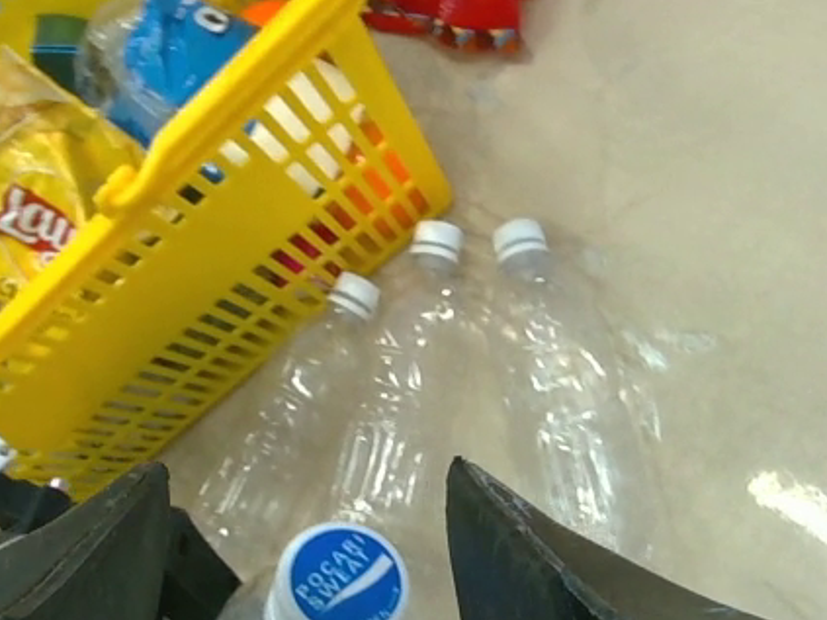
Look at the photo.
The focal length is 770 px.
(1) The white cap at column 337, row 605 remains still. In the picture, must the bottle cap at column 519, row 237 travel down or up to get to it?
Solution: Down
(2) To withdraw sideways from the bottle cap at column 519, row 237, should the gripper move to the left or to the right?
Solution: Left
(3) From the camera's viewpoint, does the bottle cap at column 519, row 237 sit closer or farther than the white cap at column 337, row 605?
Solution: Farther
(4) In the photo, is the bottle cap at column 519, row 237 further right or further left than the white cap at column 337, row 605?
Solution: Right
